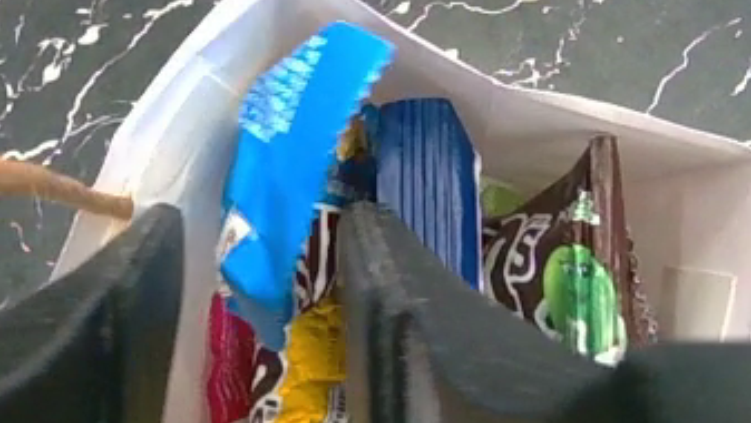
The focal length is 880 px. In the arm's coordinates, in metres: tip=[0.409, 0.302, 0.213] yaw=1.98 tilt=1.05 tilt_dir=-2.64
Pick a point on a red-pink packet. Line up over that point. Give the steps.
Red-pink packet: at (228, 412)
Spot straight below the gripper: (263, 218)
Gap right in the image ≈ -0.026 m
Gap up in the image ≈ -0.048 m
Image right, in the arm's axes = (cos(yaw), sin(yaw)) = (cos(1.98), sin(1.98)) = (-0.398, 0.917)
Image up, in the arm's axes = (-sin(yaw), cos(yaw)) = (-0.917, -0.398)
Move = gap right * image right + gap up * image up = -0.026 * (-0.398, 0.917) + (-0.048) * (-0.917, -0.398) = (0.054, -0.005) m
Target = tip + move = (0.409, 0.302) + (0.054, -0.005) = (0.463, 0.297) m
Distance to move = sqrt(0.054^2 + (-0.005)^2) = 0.054 m
Already lined up (within 0.02 m)? 0.054 >= 0.02, so no
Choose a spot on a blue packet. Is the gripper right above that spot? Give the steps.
Blue packet: at (306, 101)
Spot straight below the gripper: (263, 218)
Gap right in the image ≈ 0.009 m
Gap up in the image ≈ 0.017 m
Image right, in the arm's axes = (cos(yaw), sin(yaw)) = (cos(1.98), sin(1.98)) = (-0.398, 0.917)
Image up, in the arm's axes = (-sin(yaw), cos(yaw)) = (-0.917, -0.398)
Move = gap right * image right + gap up * image up = 0.009 * (-0.398, 0.917) + 0.017 * (-0.917, -0.398) = (-0.019, 0.001) m
Target = tip + move = (0.409, 0.302) + (-0.019, 0.001) = (0.390, 0.303) m
Distance to move = sqrt((-0.019)^2 + 0.001^2) = 0.019 m
Lined up (within 0.02 m)? 0.019 < 0.02, so yes
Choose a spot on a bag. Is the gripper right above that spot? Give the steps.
Bag: at (533, 107)
Spot straight below the gripper: (263, 218)
Gap right in the image ≈ 0.046 m
Gap up in the image ≈ 0.019 m
Image right, in the arm's axes = (cos(yaw), sin(yaw)) = (cos(1.98), sin(1.98)) = (-0.398, 0.917)
Image up, in the arm's axes = (-sin(yaw), cos(yaw)) = (-0.917, -0.398)
Move = gap right * image right + gap up * image up = 0.046 * (-0.398, 0.917) + 0.019 * (-0.917, -0.398) = (-0.036, 0.035) m
Target = tip + move = (0.409, 0.302) + (-0.036, 0.035) = (0.373, 0.337) m
Distance to move = sqrt((-0.036)^2 + 0.035^2) = 0.050 m
Lined up (within 0.02 m)? 0.050 >= 0.02, so no
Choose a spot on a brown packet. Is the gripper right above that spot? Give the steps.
Brown packet: at (567, 257)
Spot straight below the gripper: (263, 218)
Gap right in the image ≈ 0.052 m
Gap up in the image ≈ -0.007 m
Image right, in the arm's axes = (cos(yaw), sin(yaw)) = (cos(1.98), sin(1.98)) = (-0.398, 0.917)
Image up, in the arm's axes = (-sin(yaw), cos(yaw)) = (-0.917, -0.398)
Move = gap right * image right + gap up * image up = 0.052 * (-0.398, 0.917) + (-0.007) * (-0.917, -0.398) = (-0.014, 0.050) m
Target = tip + move = (0.409, 0.302) + (-0.014, 0.050) = (0.395, 0.352) m
Distance to move = sqrt((-0.014)^2 + 0.050^2) = 0.052 m
Lined up (within 0.02 m)? 0.052 >= 0.02, so no
